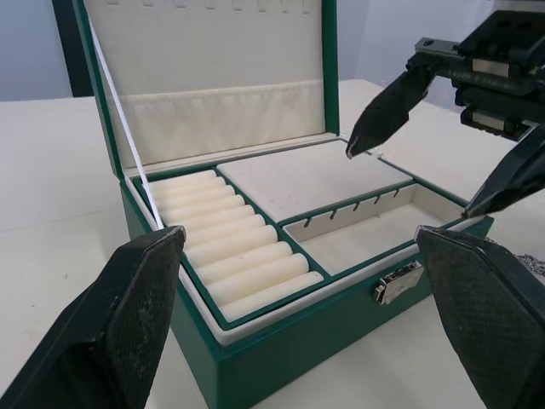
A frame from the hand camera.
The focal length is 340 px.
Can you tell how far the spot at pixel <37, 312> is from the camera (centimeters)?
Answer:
Its depth is about 21 centimeters.
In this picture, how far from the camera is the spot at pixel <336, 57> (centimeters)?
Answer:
The spot at pixel <336, 57> sits about 33 centimeters away.
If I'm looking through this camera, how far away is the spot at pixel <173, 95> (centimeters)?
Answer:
Approximately 27 centimeters.
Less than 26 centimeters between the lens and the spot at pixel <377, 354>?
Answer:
yes
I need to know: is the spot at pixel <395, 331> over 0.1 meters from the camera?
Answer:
yes
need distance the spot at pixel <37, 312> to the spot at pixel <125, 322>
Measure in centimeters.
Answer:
I get 20 centimeters.
